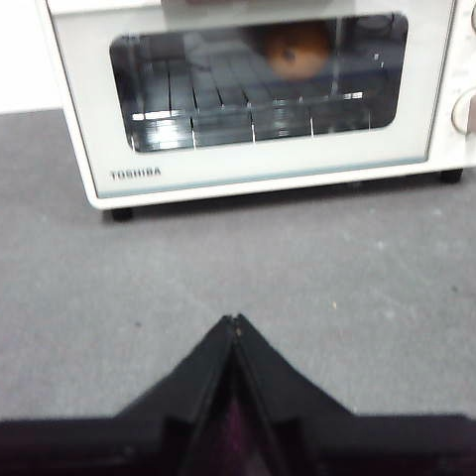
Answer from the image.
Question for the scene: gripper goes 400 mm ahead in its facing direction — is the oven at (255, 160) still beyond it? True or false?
false

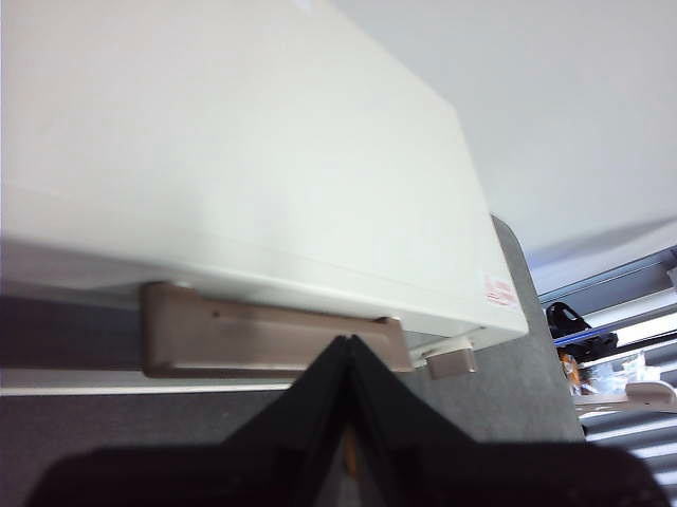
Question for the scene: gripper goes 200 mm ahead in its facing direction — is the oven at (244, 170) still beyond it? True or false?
false

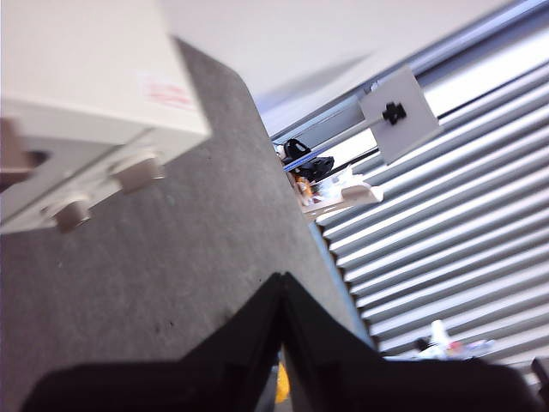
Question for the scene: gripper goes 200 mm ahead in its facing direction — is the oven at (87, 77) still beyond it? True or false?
false

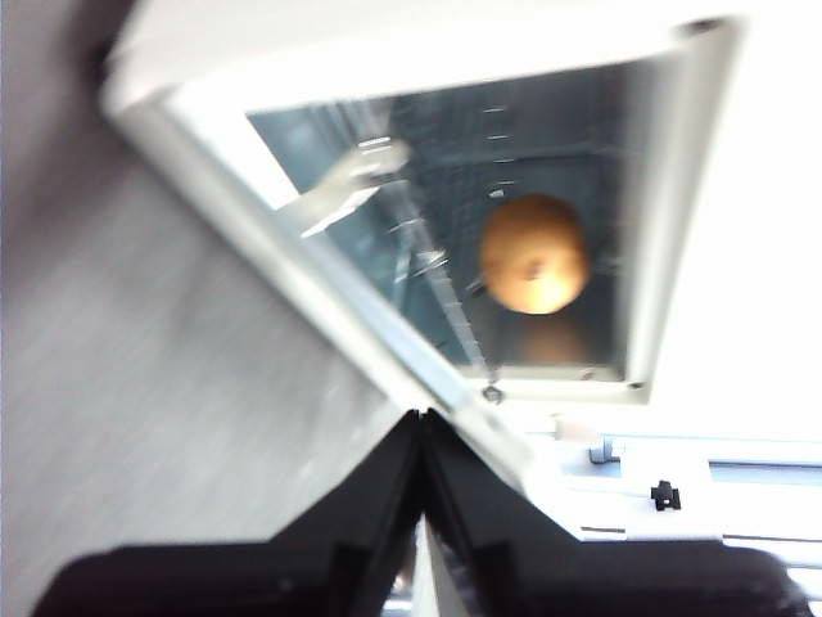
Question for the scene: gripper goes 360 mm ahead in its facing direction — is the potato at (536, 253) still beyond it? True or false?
false

